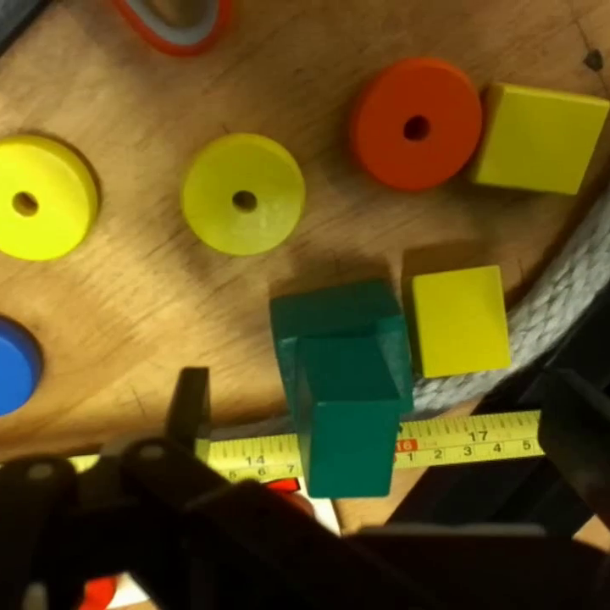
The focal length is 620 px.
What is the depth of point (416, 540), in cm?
9.5
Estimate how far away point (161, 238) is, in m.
0.199
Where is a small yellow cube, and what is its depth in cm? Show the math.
Location: (543, 124)
Opposite edges: (483, 132), (594, 148)
Apparent size = √((594 − 483)² + (148 − 132)²) = 112 px
Physical size ≈ 3.3 cm
Distance = focal length × physical size ÷ apparent size = 620 × 3.3 ÷ 112 = 18.3 cm
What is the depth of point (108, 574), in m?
0.116
